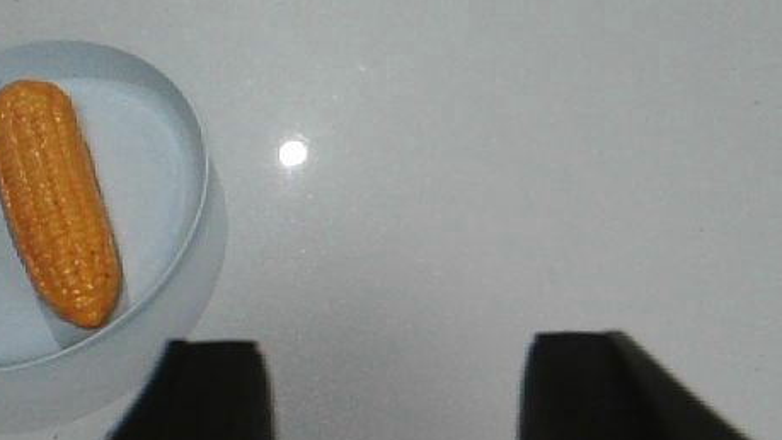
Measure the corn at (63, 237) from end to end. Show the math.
Real size ≈ 13.1 cm
Opposite edges: (13, 82), (93, 327)
Size in pixels = √((93 - 13)² + (327 - 82)²) = 258 px
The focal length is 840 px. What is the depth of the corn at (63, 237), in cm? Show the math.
Depth = focal length · real size / size in pixels = 840 · 13.1 / 258 = 42.7 cm
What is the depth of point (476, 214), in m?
0.422
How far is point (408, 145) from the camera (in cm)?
44.4
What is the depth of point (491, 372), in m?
0.383
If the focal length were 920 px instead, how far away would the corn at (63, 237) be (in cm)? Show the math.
Depth = focal length · real size / size in pixels = 920 · 13.1 / 258 = 46.7 cm
